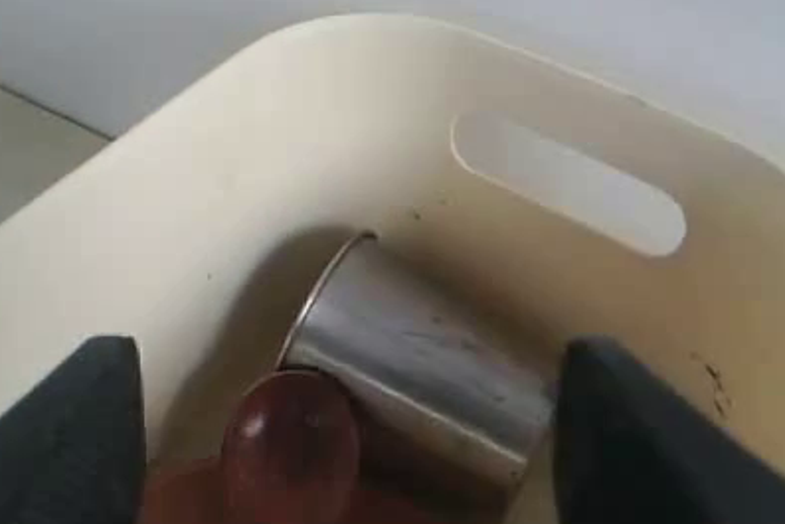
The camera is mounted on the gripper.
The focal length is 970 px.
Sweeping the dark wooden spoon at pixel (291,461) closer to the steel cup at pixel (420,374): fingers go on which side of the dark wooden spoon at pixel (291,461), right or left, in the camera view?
left
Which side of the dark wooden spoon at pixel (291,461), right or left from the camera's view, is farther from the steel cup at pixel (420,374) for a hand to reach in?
left
